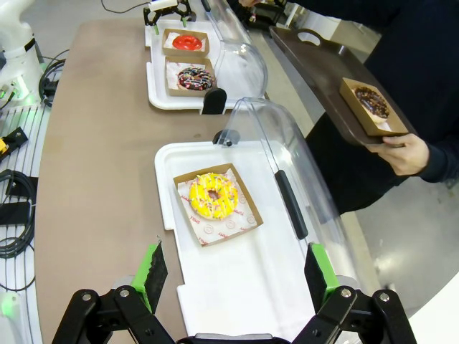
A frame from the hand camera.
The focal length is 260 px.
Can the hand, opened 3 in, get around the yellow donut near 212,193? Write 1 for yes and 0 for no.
0
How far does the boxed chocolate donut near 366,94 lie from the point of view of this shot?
16.8 in
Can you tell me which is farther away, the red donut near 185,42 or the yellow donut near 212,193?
The red donut
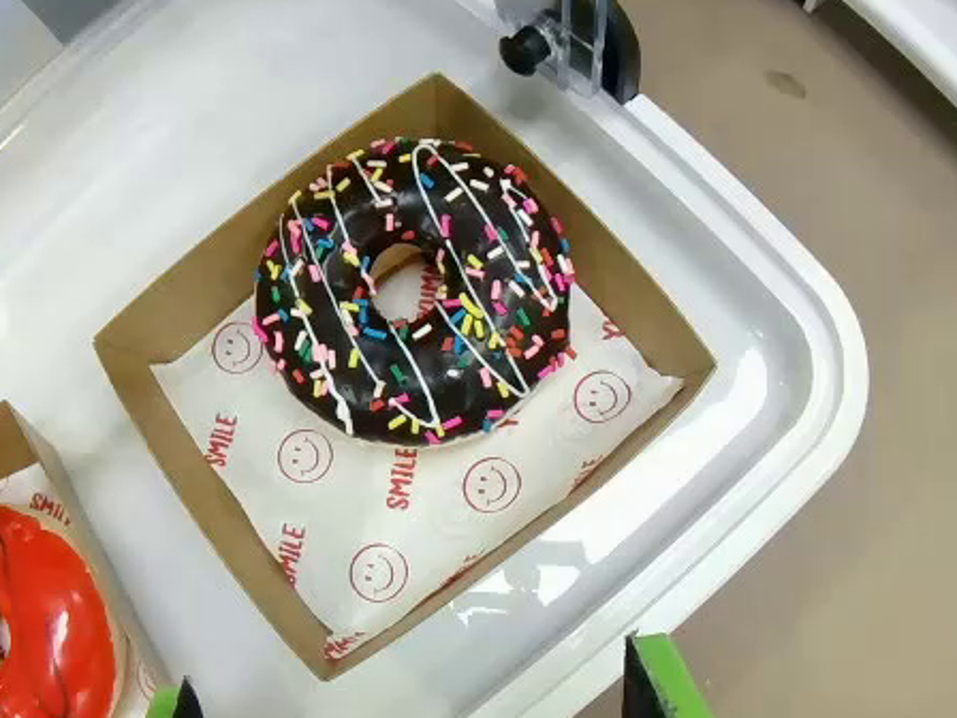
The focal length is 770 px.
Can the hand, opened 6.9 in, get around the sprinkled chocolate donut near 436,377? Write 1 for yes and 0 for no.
1
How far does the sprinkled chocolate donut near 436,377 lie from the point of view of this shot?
8.3 in
